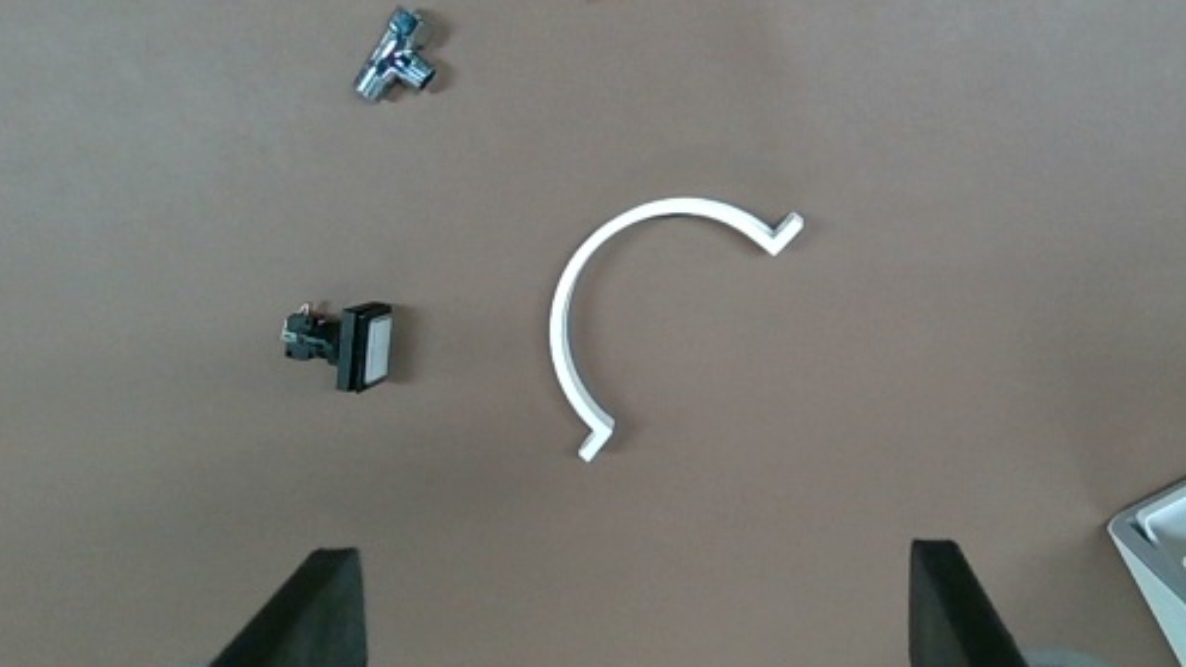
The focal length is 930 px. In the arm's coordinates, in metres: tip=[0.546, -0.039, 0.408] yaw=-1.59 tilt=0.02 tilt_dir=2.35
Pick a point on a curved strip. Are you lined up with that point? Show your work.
Curved strip: pixel (773, 240)
Where the gripper would land: (690, 247)
Error right in the image ≈ 0.050 m
Error up in the image ≈ 0.006 m
Image right, in the arm's axes = (cos(yaw), sin(yaw)) = (cos(-1.59), sin(-1.59)) = (-0.019, -1.000)
Image up, in the arm's axes = (-sin(yaw), cos(yaw)) = (1.000, -0.019)
Move = error right × image right + error up × image up = 0.050 × (-0.019, -1.000) + 0.006 × (1.000, -0.019) = (0.005, -0.050) m
Target = tip + move = (0.546, -0.039) + (0.005, -0.050) = (0.551, -0.089) m
Length of the move = √(0.005² + (-0.050)²) = 0.050 m
Lined up (within 0.02 m)? 0.050 ≥ 0.02, so no
